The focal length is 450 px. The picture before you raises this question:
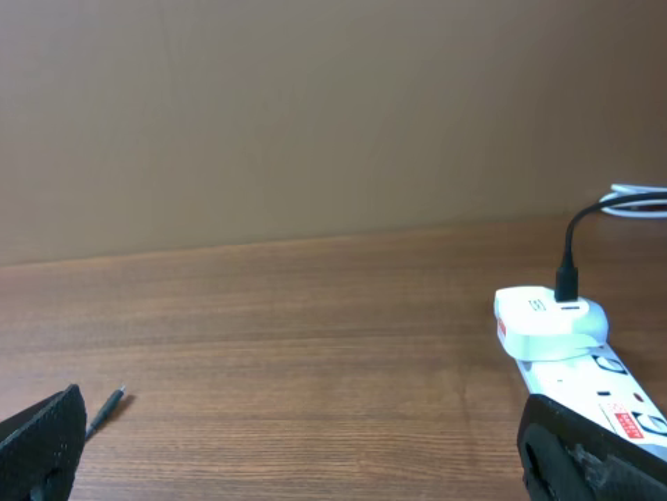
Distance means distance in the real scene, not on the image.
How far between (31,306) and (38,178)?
0.192 meters

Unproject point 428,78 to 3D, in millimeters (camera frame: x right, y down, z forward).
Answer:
(112, -205, 544)

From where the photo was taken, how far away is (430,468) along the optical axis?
0.954 ft

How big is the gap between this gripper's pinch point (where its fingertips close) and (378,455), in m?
0.234

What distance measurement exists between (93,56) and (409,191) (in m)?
0.435

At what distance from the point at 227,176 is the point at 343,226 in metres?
0.173

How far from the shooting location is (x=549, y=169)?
1.921ft

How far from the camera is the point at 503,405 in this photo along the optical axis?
33.1 centimetres

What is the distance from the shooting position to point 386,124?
0.567 meters

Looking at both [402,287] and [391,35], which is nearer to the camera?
[402,287]

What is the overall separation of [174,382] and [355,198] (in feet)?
1.100

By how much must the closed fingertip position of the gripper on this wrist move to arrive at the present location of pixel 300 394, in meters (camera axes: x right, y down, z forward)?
(-0.020, 0.080, 0.265)

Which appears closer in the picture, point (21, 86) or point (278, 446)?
point (278, 446)

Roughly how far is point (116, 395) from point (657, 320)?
0.466 m

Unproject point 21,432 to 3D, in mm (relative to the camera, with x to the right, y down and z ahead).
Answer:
(-52, 30, 71)

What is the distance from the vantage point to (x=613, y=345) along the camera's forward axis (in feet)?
1.235

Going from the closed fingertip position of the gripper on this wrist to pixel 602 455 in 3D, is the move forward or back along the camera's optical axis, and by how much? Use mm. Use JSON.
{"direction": "back", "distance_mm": 22}

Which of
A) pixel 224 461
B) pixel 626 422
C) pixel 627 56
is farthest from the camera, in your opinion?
pixel 627 56

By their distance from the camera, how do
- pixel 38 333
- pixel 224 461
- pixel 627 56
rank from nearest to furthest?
pixel 224 461
pixel 38 333
pixel 627 56

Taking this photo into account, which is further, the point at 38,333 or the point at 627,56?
the point at 627,56

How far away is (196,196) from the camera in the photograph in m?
0.615

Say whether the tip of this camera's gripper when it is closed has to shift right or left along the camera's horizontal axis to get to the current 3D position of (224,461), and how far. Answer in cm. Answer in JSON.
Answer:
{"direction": "left", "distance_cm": 6.9}

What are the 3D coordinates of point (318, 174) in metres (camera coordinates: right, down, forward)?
(-0.020, -0.100, 0.598)

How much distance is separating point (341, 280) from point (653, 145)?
1.361 feet

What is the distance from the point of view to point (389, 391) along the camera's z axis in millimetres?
354

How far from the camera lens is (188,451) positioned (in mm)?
318

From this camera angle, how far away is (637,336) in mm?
384
